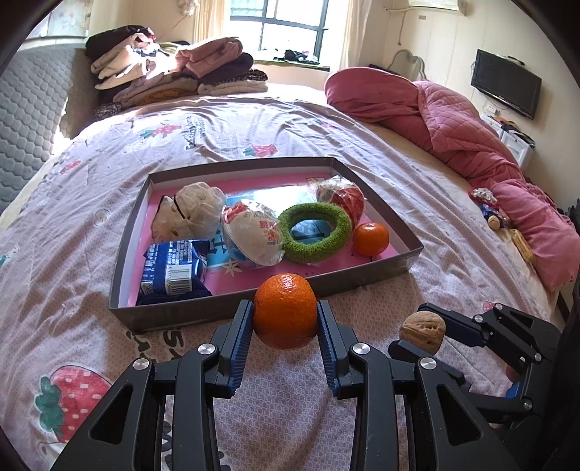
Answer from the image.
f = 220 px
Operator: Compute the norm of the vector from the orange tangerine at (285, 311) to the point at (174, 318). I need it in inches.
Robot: 4.0 inches
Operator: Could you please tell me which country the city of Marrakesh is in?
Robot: Marrakesh is in Morocco.
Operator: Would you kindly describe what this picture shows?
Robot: A black robotic gripper is over a bed in a bedroom, with a tray of assorted items, some round orange fruit and a pile of clothes in view.
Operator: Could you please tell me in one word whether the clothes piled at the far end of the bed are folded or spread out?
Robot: Folded
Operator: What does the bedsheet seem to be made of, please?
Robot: Woven fabric, perhaps cotton
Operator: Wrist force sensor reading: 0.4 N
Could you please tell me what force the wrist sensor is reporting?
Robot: 0.4 N
